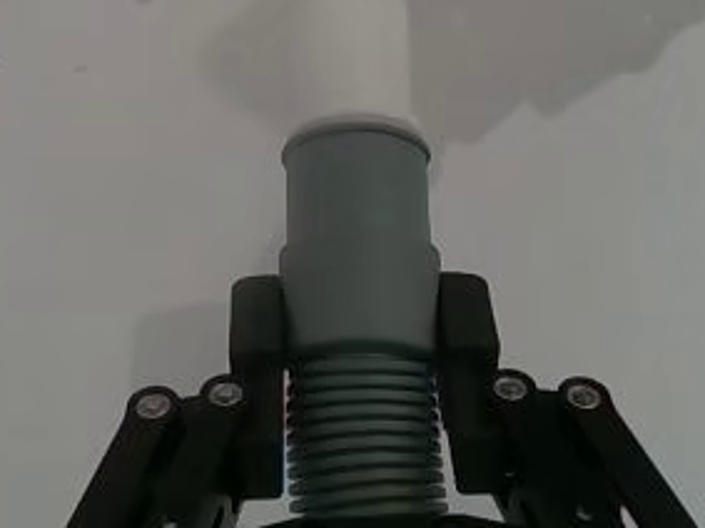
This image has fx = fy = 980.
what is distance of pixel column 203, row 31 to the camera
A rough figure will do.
Somewhere near 9 inches.
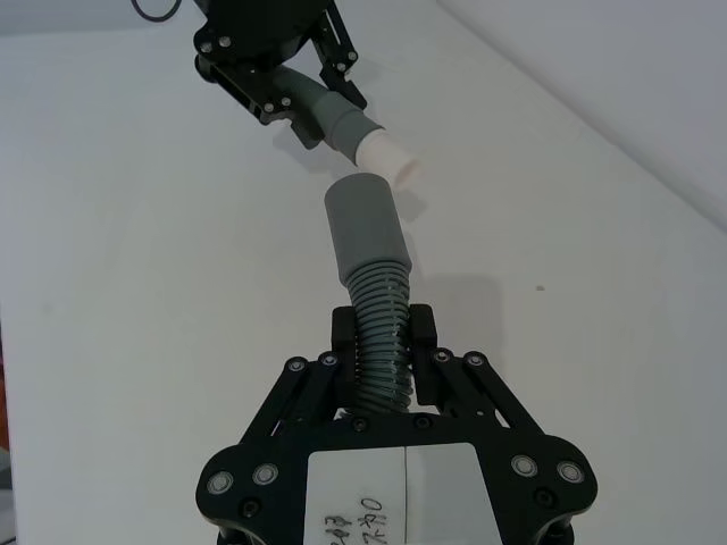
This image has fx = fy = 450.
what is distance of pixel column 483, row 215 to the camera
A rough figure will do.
Somewhere near 12 inches.
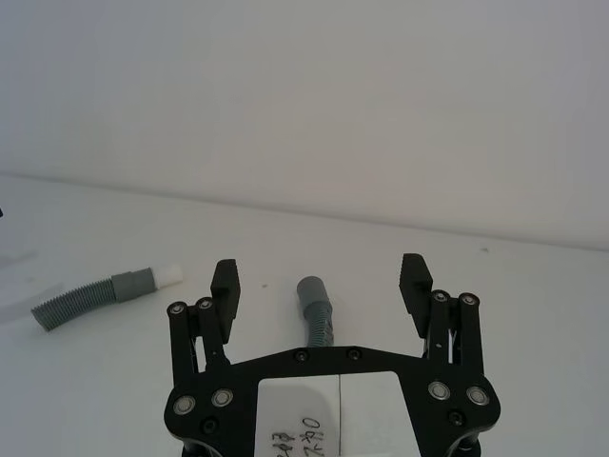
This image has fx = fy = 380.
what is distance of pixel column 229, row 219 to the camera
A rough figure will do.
Somewhere near 19 inches.
